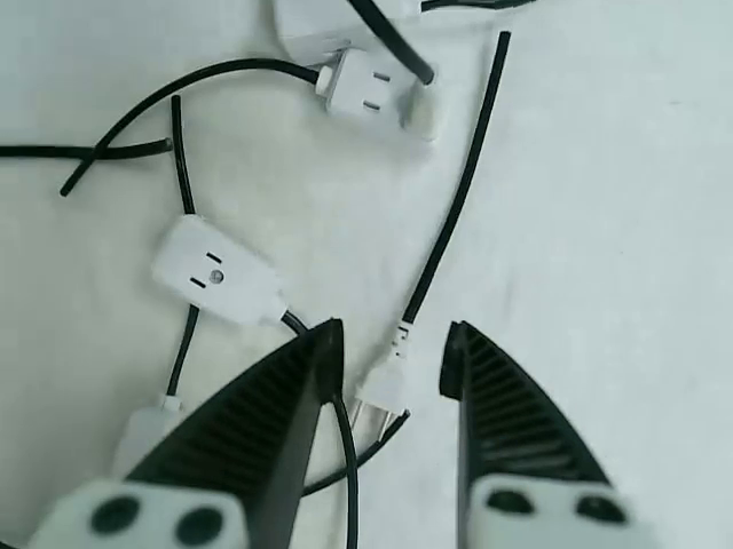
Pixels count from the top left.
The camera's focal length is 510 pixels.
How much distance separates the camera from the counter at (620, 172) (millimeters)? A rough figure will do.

roughly 226 millimeters

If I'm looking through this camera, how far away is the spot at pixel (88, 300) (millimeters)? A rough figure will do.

roughly 225 millimeters

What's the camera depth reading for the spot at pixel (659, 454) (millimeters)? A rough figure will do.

roughly 236 millimeters

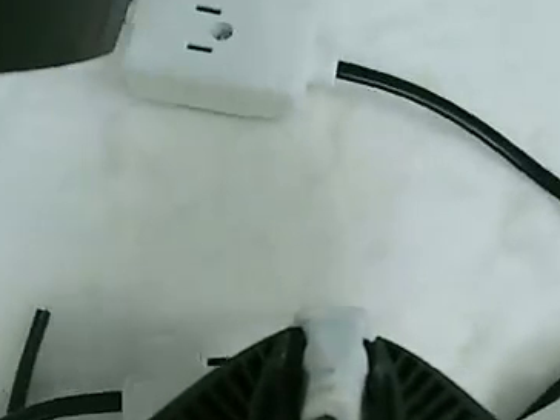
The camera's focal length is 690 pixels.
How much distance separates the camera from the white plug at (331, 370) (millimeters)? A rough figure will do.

roughly 123 millimeters

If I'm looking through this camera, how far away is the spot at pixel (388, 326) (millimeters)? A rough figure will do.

roughly 184 millimeters

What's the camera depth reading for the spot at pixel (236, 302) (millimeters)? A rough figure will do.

roughly 186 millimeters

